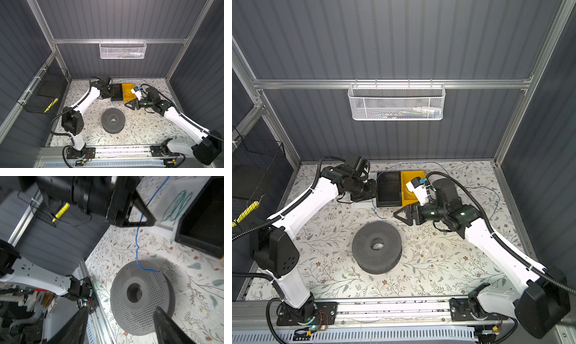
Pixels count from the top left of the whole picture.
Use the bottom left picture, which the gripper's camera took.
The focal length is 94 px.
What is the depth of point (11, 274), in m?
0.258
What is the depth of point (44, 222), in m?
0.532
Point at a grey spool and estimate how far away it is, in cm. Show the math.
Location: (151, 286)
Edge pixels: (116, 321), (163, 274)
Apparent size = √((163 − 116)² + (321 − 274)²) = 66 px
Physical size ≈ 19.3 cm
Distance = focal length × physical size / apparent size = 94 × 19.3 / 66 = 27.5 cm
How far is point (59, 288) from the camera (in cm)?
36.7
